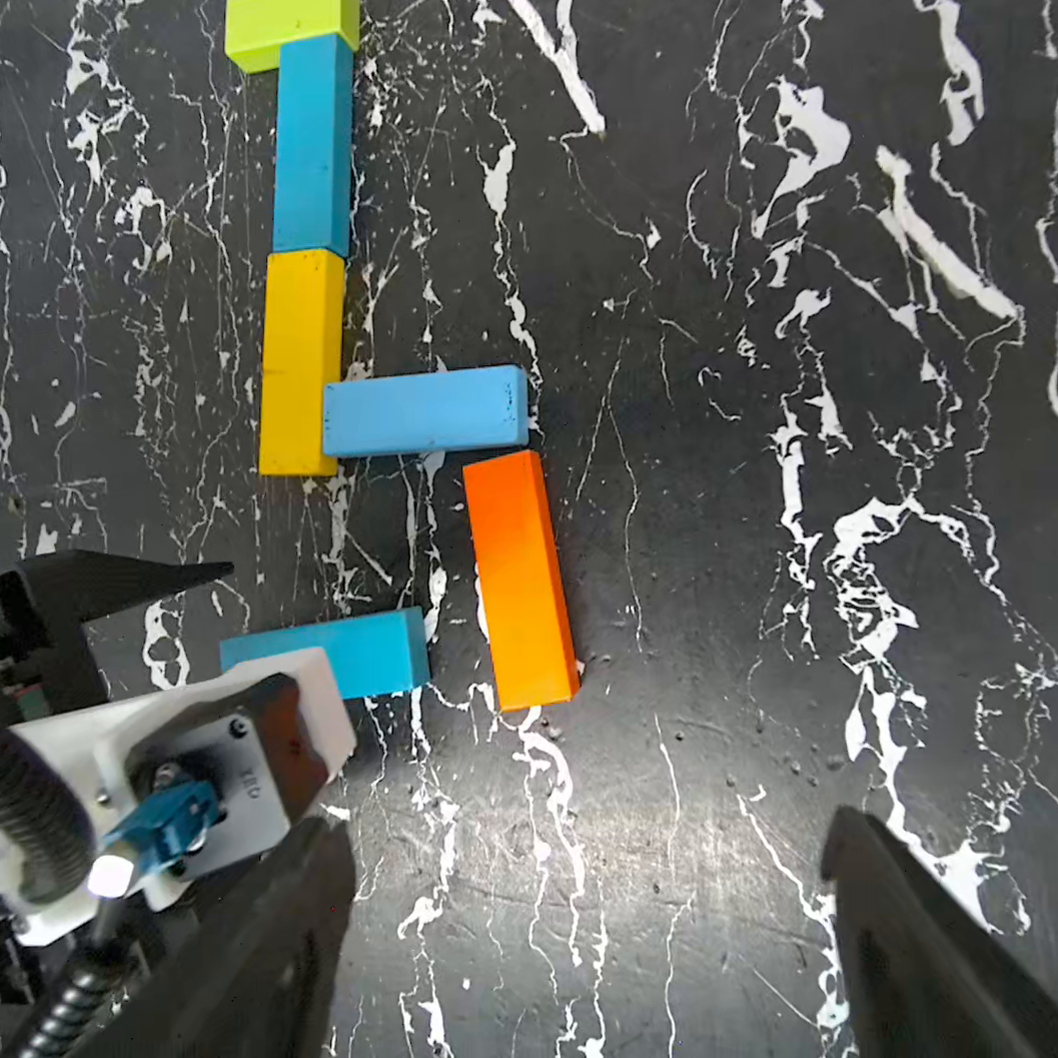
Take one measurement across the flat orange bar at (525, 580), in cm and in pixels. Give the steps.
Real size ≈ 3.2 cm
Edge pixels: (479, 588), (560, 574)
Size in pixels = √((560 − 479)² + (588 − 574)²) = 82 px
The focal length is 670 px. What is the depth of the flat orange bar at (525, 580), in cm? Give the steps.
Depth = focal length × real size / size in pixels = 670 × 3.2 / 82 = 26.1 cm
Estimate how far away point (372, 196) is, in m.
0.299
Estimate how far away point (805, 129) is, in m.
0.251
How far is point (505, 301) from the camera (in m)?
0.280
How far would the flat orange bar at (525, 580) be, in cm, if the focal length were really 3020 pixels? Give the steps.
Depth = focal length × real size / size in pixels = 3020 × 3.2 / 82 = 117.9 cm
